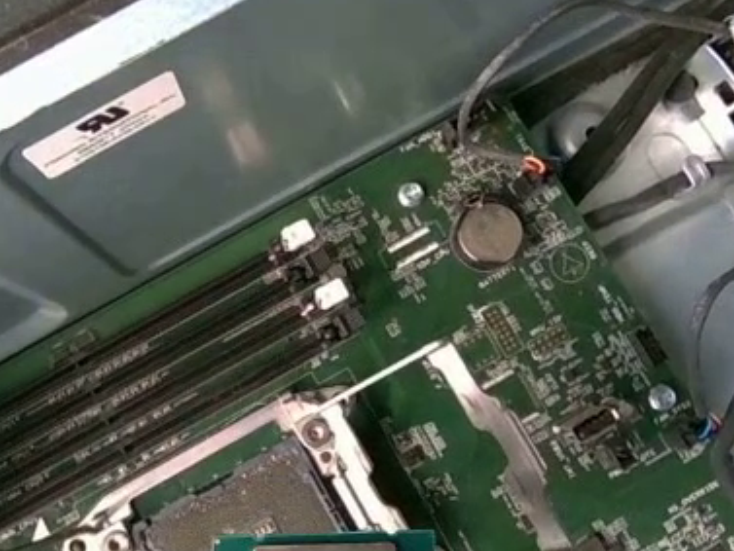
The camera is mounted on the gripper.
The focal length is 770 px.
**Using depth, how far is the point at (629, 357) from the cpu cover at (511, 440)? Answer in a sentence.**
As the crow flies, the point at (629, 357) to the cpu cover at (511, 440) is 4.6 cm.

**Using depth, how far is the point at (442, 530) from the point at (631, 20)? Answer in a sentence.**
As the crow flies, the point at (442, 530) to the point at (631, 20) is 18.3 cm.

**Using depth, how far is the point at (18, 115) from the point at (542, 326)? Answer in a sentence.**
As the crow flies, the point at (18, 115) to the point at (542, 326) is 18.7 cm.

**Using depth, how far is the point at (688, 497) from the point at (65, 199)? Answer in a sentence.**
As the crow flies, the point at (688, 497) to the point at (65, 199) is 20.4 cm.

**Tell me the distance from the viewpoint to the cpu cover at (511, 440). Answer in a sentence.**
Relative to the camera, the cpu cover at (511, 440) sits at a depth of 24.3 cm.

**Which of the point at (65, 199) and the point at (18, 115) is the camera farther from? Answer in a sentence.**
Between the point at (65, 199) and the point at (18, 115), the object deeper in the scene is the point at (65, 199).

